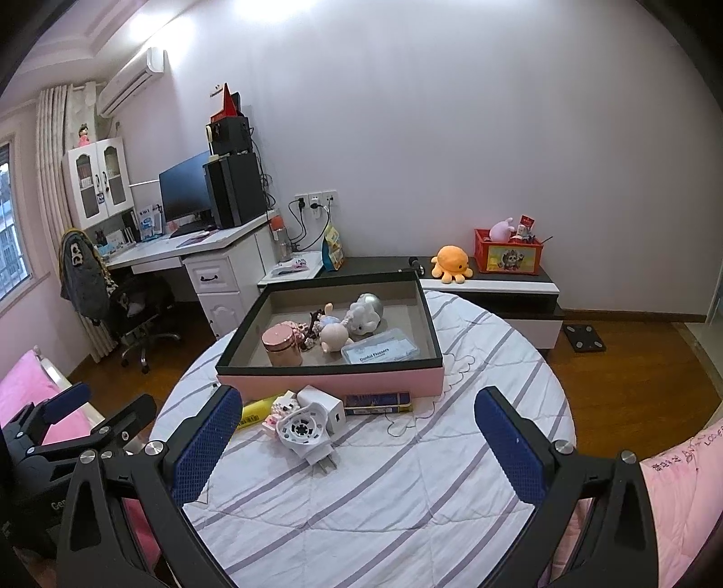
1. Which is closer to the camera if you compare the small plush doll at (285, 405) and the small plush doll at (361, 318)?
small plush doll at (285, 405)
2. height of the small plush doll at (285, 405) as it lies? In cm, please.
3.9
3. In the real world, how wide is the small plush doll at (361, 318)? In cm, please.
5.0
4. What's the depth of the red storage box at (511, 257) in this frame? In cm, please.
117.5
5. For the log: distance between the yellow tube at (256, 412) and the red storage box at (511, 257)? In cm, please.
128.2
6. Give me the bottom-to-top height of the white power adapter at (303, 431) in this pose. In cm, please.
3.9
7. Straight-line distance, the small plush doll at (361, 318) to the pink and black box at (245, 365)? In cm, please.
19.2
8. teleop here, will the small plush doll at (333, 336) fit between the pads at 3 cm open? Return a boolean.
false
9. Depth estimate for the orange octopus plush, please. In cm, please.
118.4
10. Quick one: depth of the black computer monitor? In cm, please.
138.5
